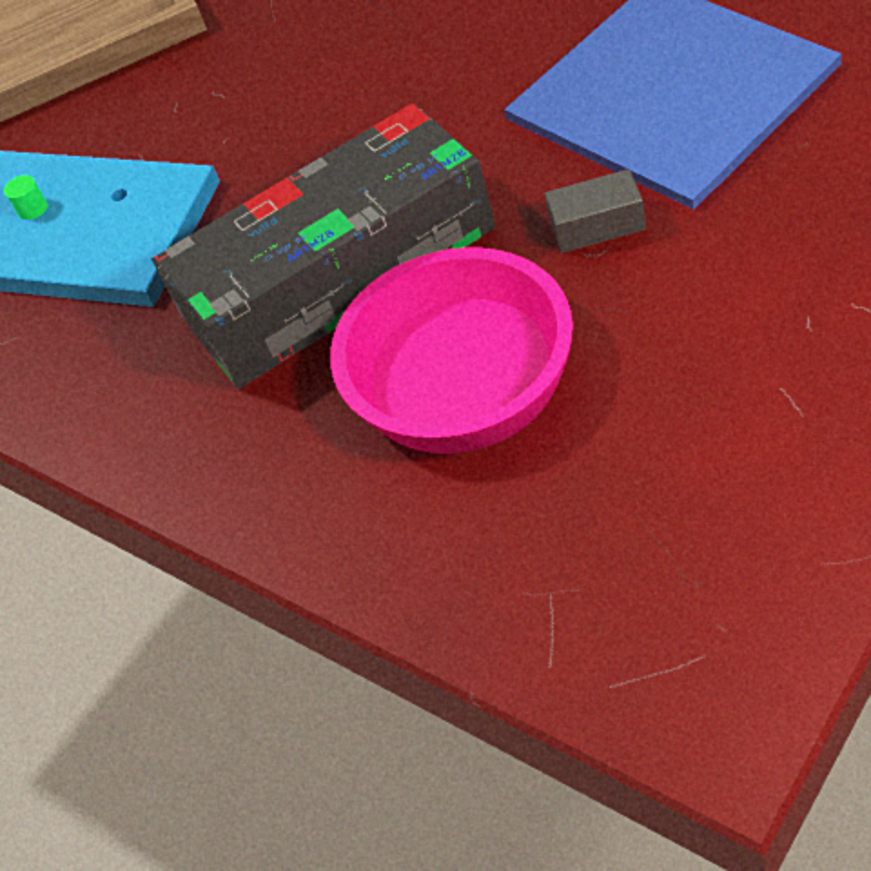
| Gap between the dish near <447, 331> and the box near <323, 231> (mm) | 6 |
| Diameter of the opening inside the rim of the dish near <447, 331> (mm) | 70 |
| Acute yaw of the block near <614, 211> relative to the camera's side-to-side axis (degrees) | 11 |
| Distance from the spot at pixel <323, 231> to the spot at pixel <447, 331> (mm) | 53 |
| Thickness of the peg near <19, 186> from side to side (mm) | 12 |
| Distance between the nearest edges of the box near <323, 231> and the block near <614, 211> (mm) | 19 |
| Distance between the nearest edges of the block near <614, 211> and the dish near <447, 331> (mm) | 20 |
